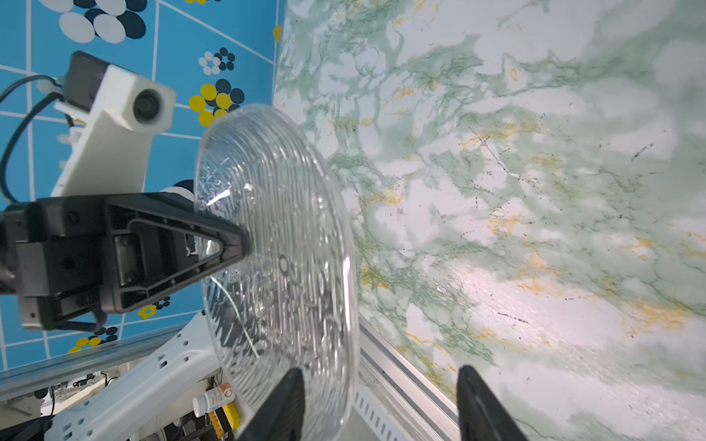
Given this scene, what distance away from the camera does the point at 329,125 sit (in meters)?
0.457

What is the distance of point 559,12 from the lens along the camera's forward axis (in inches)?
9.02

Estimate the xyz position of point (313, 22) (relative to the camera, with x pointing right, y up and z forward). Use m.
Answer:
(-0.060, 0.299, 0.474)

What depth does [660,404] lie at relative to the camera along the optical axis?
0.645ft

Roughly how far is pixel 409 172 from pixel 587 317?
0.215 m

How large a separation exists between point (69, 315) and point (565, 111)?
1.197ft

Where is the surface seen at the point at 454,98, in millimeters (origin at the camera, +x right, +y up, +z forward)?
(109, 121, 302)

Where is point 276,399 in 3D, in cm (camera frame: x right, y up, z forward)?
(-1.9, -4.3, 7.7)

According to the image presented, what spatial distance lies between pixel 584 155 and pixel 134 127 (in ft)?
1.069

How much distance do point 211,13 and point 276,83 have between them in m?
0.150

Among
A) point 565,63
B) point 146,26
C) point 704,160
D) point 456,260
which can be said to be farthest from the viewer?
point 146,26

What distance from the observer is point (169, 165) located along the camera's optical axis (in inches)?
23.22

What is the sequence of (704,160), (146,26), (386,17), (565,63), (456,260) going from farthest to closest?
(146,26) → (386,17) → (456,260) → (565,63) → (704,160)

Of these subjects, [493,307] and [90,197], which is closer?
[90,197]

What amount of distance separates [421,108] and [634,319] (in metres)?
0.264

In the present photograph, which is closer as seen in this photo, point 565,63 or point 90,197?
point 90,197

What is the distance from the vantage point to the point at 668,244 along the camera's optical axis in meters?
0.189

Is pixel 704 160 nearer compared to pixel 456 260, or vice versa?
pixel 704 160

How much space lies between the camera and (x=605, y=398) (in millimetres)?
221

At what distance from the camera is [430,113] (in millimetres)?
325

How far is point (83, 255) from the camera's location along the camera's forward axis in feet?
0.614

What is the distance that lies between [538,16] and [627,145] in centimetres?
12.8

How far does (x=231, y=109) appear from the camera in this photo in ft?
2.032
